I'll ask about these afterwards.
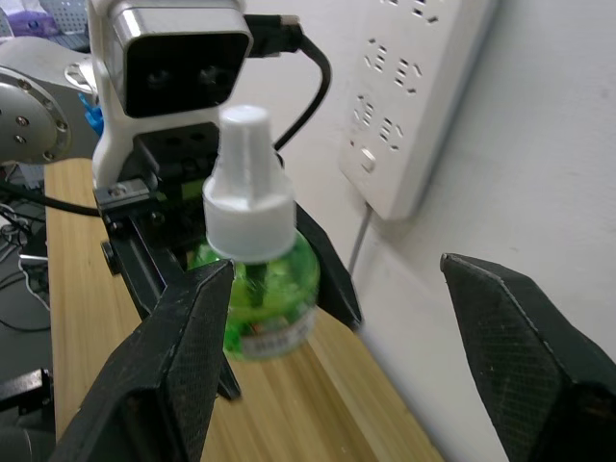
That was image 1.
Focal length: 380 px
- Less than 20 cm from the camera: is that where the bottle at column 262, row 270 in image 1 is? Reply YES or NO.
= YES
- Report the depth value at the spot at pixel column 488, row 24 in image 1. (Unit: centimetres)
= 20.9
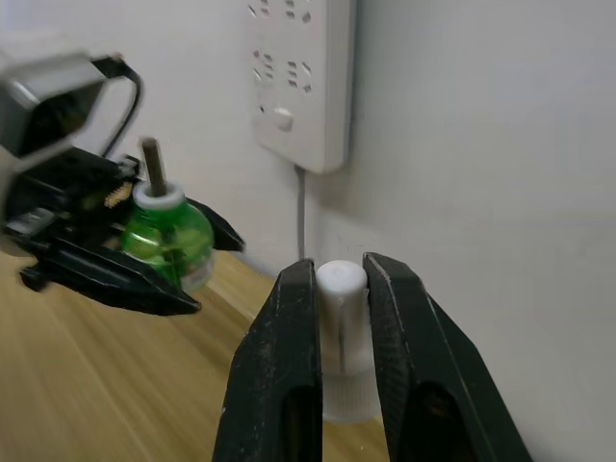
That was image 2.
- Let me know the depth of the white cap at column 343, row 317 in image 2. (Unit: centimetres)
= 9.3
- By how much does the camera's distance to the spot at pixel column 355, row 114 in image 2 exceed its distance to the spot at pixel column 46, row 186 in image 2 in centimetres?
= 9.0
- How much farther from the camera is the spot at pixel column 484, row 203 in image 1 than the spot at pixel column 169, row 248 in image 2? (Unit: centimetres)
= 7.2
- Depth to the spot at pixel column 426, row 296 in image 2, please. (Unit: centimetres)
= 7.6
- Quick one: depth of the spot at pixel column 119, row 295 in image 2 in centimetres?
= 15.5
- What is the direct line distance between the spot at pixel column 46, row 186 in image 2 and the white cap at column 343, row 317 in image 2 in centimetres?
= 15.3
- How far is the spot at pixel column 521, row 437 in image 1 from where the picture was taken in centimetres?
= 6.9
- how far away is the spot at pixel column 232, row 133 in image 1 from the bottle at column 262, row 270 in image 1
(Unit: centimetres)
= 4.7
